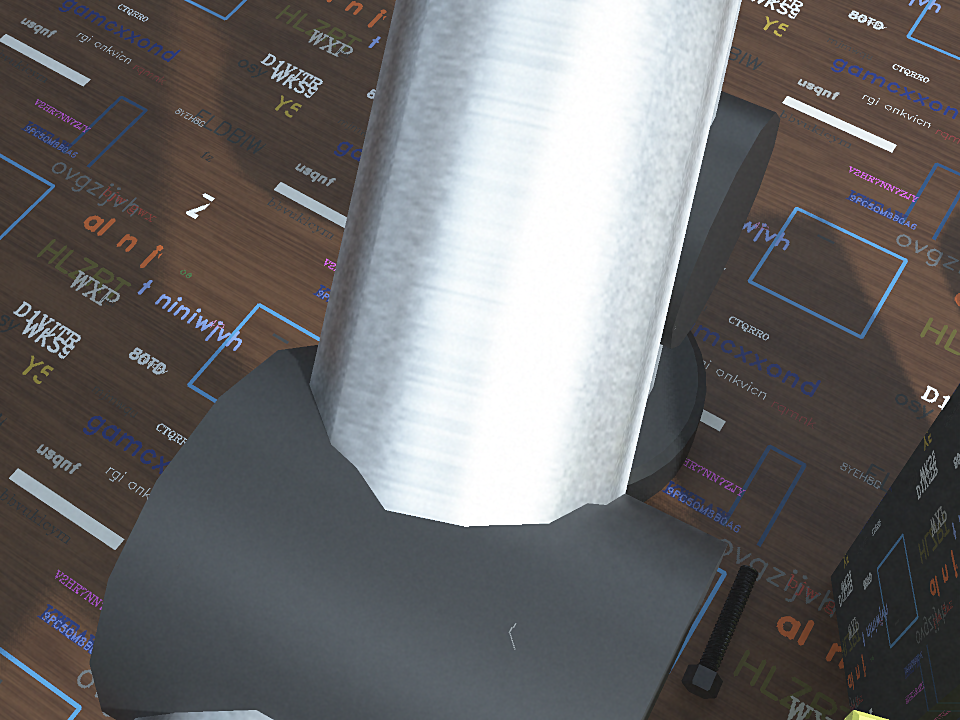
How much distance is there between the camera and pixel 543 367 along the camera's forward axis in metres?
0.206

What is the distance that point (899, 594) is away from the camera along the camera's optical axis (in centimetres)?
42.2

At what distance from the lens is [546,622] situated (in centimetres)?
19.6

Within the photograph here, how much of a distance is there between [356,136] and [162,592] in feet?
1.464

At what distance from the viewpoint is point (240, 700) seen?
20.5 centimetres

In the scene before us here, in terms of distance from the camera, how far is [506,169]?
204mm

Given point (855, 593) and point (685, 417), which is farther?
point (685, 417)

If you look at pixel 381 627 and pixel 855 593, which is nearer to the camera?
pixel 381 627

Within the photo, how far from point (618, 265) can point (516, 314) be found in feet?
0.067

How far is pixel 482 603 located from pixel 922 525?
0.246 metres

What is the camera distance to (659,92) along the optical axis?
210mm

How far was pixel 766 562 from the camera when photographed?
511mm

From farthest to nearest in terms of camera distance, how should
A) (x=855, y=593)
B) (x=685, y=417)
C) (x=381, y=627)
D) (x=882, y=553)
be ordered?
(x=685, y=417), (x=855, y=593), (x=882, y=553), (x=381, y=627)

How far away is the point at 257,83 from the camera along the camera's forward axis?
0.644m

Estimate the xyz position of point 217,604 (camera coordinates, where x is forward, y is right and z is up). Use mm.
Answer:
(204, -43, -40)

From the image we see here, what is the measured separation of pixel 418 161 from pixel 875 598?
0.307 m

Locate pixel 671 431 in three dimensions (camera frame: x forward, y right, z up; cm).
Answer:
(50.2, 7.7, -2.9)

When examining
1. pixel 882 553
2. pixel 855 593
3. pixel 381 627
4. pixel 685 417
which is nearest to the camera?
pixel 381 627

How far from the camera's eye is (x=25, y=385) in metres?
0.555

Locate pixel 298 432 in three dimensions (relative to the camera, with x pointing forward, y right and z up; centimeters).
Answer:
(21.4, -3.1, -1.2)

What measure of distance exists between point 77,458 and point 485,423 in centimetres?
37.7

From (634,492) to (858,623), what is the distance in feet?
0.324
